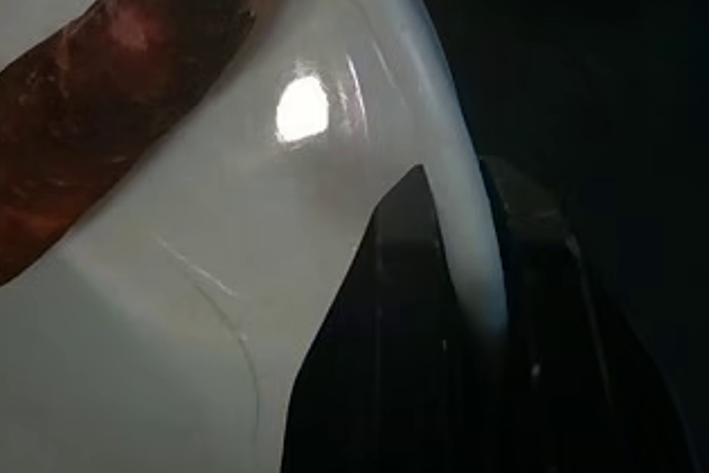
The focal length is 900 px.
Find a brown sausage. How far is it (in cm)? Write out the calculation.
Location: (77, 106)
Opposite edges: (36, 47), (148, 145)
Span in the image = sqrt((148 - 36)^2 + (145 - 47)^2) = 149 px
True span: about 2.2 cm
Distance = focal length * true span / span in the image = 900 * 2.2 / 149 = 13.3 cm
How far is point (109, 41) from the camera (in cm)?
12.0
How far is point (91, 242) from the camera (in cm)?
15.8
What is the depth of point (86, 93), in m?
0.125
